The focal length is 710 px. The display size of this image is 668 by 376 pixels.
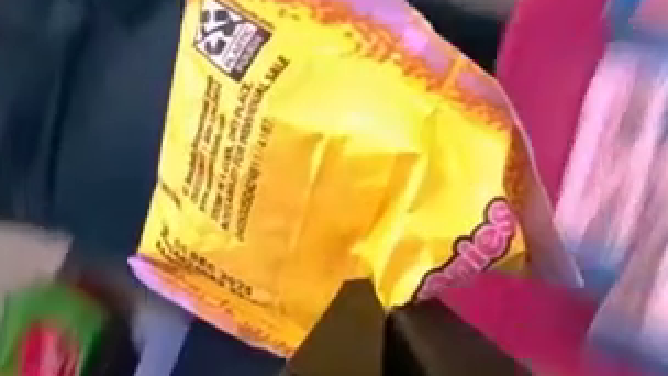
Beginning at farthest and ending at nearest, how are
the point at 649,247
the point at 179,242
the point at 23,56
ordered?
the point at 23,56, the point at 649,247, the point at 179,242

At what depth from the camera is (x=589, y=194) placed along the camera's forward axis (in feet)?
0.88

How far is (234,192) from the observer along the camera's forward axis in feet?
0.36

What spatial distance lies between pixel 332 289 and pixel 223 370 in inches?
29.66

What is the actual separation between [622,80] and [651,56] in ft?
0.04

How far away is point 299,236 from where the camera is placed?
107mm

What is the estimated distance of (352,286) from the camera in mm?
97

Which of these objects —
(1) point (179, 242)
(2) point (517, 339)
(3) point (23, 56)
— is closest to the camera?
(1) point (179, 242)

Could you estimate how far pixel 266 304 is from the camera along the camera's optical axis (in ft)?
0.37

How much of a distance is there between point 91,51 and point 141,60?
0.09m

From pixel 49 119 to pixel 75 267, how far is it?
22.0 cm

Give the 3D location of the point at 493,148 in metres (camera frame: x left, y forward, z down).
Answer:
(-0.022, 0.099, -0.005)

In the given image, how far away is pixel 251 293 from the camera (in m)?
0.11

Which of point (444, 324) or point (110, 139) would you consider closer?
point (444, 324)

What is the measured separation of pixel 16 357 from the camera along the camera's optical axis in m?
0.82

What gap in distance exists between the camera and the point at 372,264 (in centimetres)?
10.3

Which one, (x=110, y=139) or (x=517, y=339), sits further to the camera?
(x=110, y=139)

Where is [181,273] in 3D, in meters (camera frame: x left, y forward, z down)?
(0.025, 0.117, 0.014)

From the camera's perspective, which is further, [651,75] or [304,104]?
[651,75]

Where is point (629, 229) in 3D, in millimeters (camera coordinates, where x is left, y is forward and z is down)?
(-105, 256, 15)

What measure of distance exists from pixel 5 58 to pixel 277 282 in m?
0.68

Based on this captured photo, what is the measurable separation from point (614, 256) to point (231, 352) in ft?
2.05

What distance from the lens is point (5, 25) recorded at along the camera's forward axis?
0.69 m
